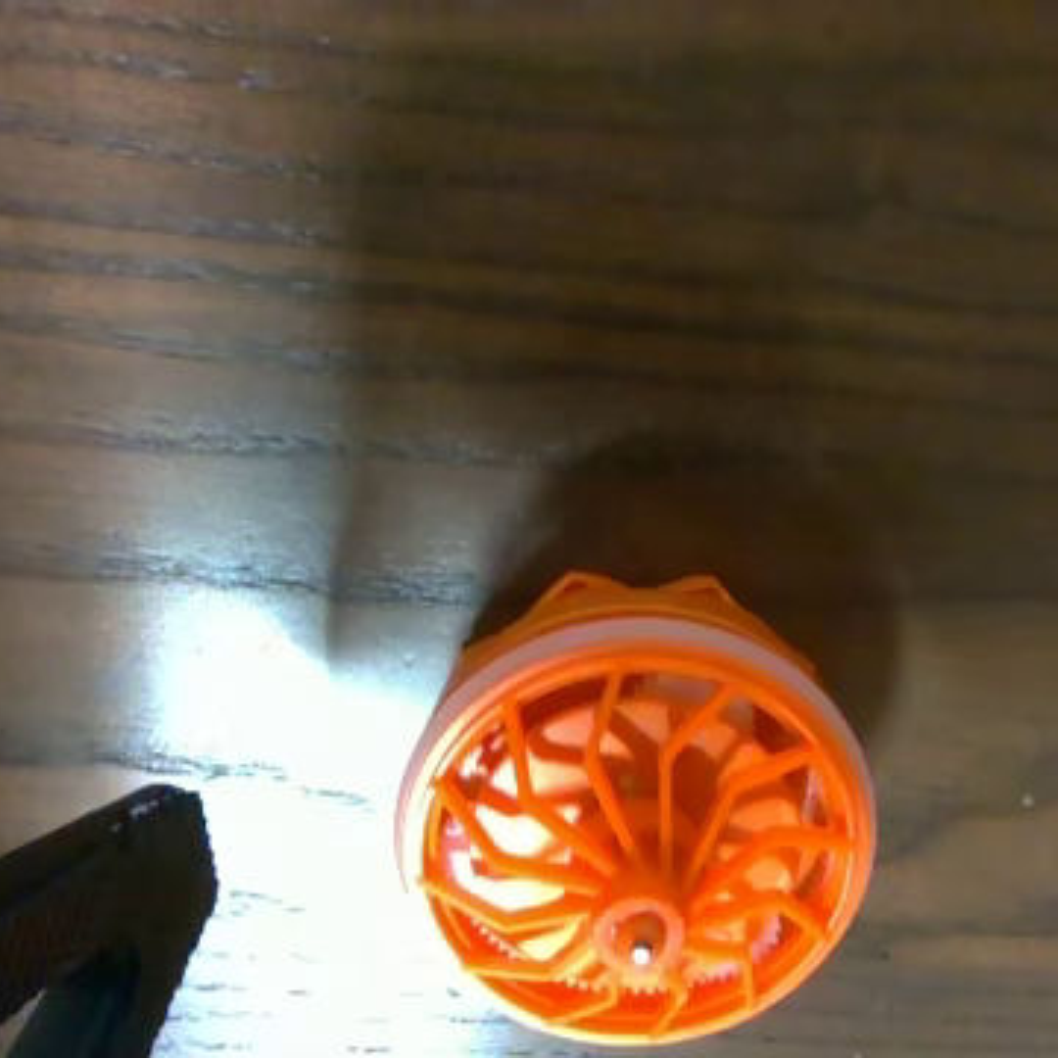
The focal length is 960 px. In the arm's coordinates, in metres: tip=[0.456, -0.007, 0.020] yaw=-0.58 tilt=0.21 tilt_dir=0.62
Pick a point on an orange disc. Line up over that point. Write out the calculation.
Orange disc: at (636, 809)
Going straight down, the gripper lands at: (647, 875)
Error right in the picture ≈ -0.001 m
Error up in the picture ≈ 0.004 m
Picture right, in the arm's axes = (cos(yaw), sin(yaw)) = (cos(-0.58), sin(-0.58)) = (0.836, -0.548)
Picture up, in the arm's axes = (-sin(yaw), cos(yaw)) = (0.548, 0.836)
Move = error right × picture right + error up × picture up = -0.001 × (0.836, -0.548) + 0.004 × (0.548, 0.836) = (0.001, 0.004) m
Target = tip + move = (0.456, -0.007) + (0.001, 0.004) = (0.457, -0.003) m
Length of the move = √(0.001² + 0.004²) = 0.004 m
Lined up already (within 0.02 m)? 0.004 < 0.02, so yes
